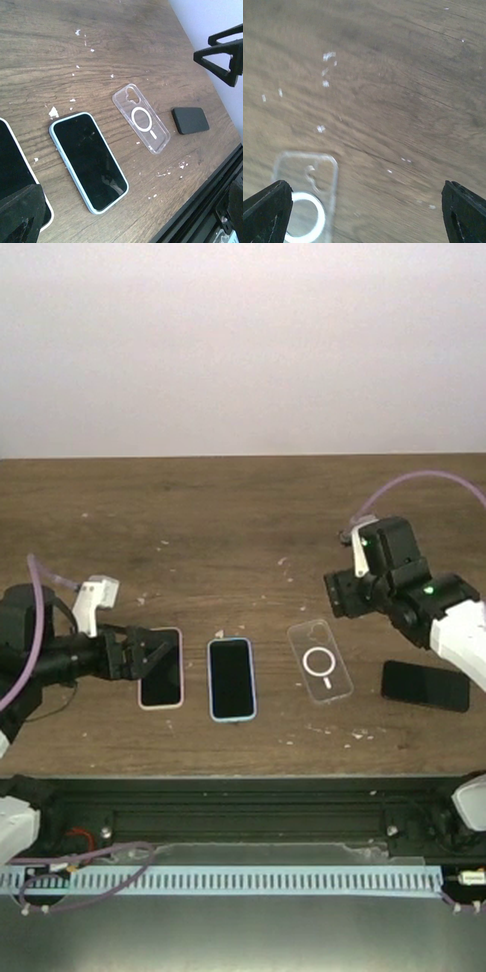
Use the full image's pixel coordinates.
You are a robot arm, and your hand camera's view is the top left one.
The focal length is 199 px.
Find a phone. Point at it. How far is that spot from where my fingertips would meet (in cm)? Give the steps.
Where the fingertips would meet: pixel (136, 195), depth ≈ 9.5 cm
Phone: pixel (88, 161), depth ≈ 30.4 cm
Ahead = object depth - fingertip depth = 30.4 - 9.5 = 20.9 cm
Right of the fingertips ≈ -7.2 cm
Down from the fingertips ≈ 2.4 cm
Total distance = √(ahead² + right² + down²) = √(20.9² + (-7.2)² + 2.4²) = 22.2 cm
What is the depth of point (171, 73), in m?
0.578
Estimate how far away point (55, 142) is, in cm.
28.6
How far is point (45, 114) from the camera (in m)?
0.300
